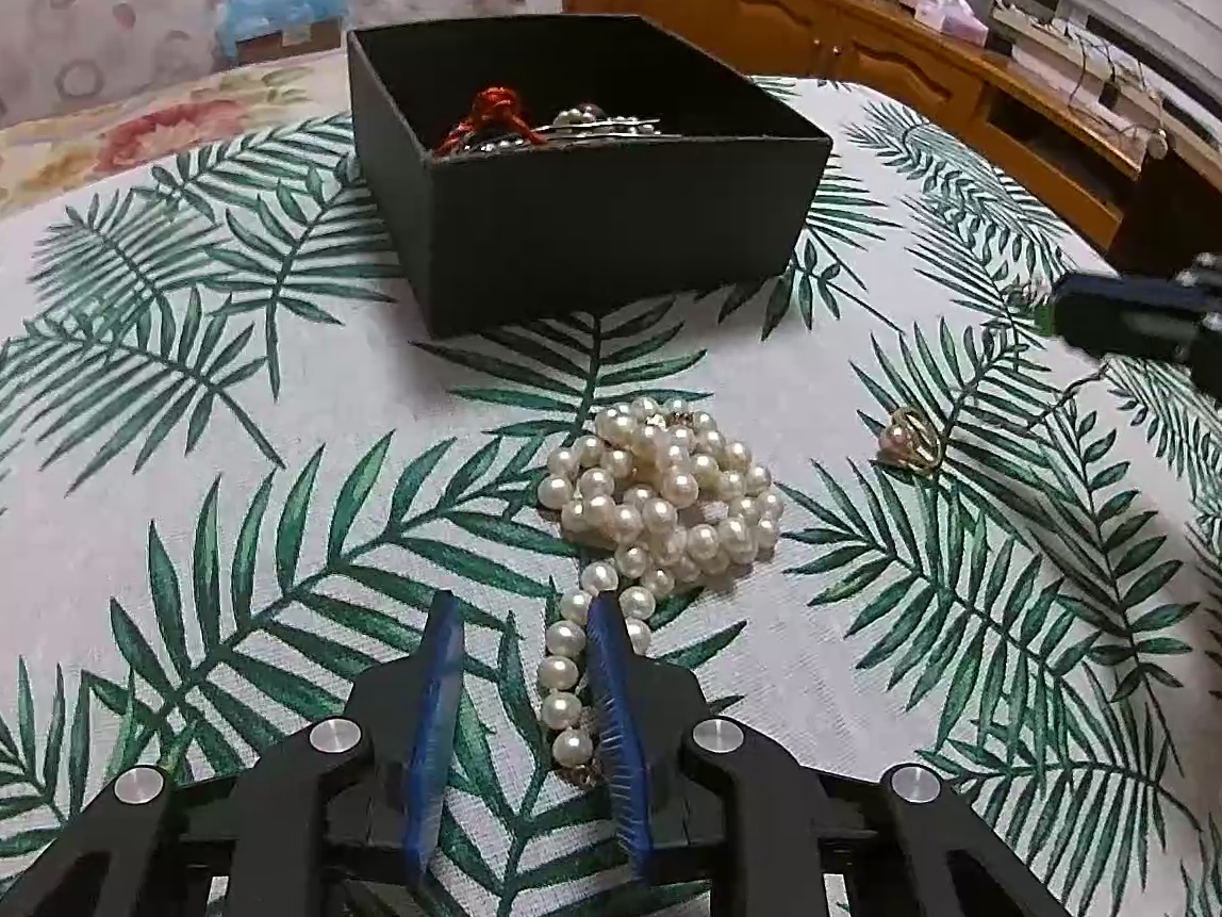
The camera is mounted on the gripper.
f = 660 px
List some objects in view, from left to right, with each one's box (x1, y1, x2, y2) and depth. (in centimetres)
black box: [347, 15, 832, 338], 15.8 cm
red cord bracelet: [433, 86, 546, 158], 17.6 cm
pearl necklace: [536, 396, 783, 784], 13.5 cm
silver jewelry: [877, 407, 944, 476], 16.8 cm

